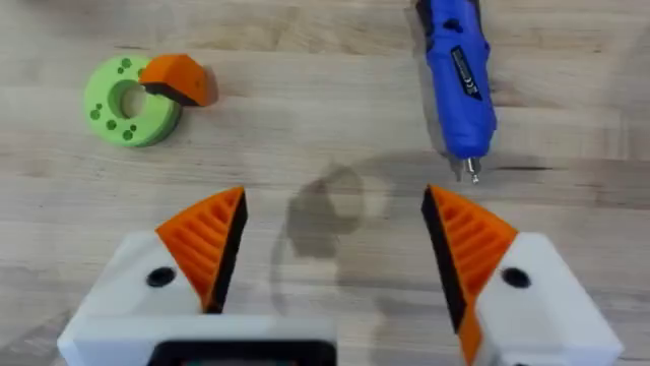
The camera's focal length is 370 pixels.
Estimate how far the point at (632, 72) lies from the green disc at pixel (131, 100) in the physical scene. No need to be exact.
It's about 485 mm.
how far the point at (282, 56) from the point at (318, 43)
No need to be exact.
Just about 37 mm.
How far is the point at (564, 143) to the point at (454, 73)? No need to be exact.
Around 133 mm.
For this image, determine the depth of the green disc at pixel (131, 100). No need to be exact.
It's about 371 mm away.
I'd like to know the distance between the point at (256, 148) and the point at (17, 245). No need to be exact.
264 mm or so.
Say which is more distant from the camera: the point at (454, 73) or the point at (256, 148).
the point at (256, 148)
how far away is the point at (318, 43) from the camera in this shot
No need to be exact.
Close to 366 mm.
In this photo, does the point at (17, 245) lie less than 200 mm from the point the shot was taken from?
No
